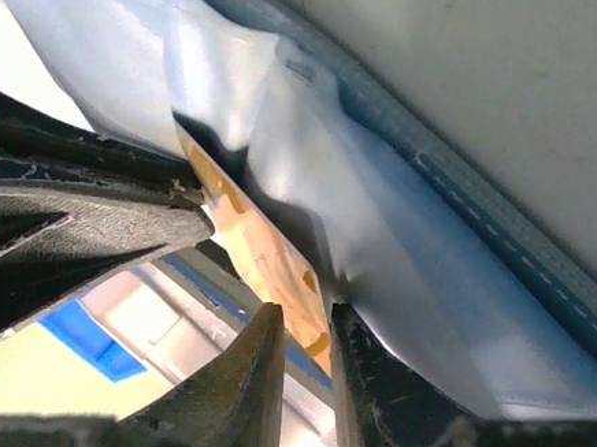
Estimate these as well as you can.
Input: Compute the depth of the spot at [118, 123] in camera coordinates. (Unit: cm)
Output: 14.7
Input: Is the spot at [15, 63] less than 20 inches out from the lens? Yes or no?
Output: Yes
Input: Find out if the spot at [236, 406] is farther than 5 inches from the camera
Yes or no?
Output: No
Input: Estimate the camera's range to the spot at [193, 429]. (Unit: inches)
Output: 2.7
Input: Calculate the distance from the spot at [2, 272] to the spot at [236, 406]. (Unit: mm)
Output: 105
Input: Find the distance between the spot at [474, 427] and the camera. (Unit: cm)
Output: 3.3
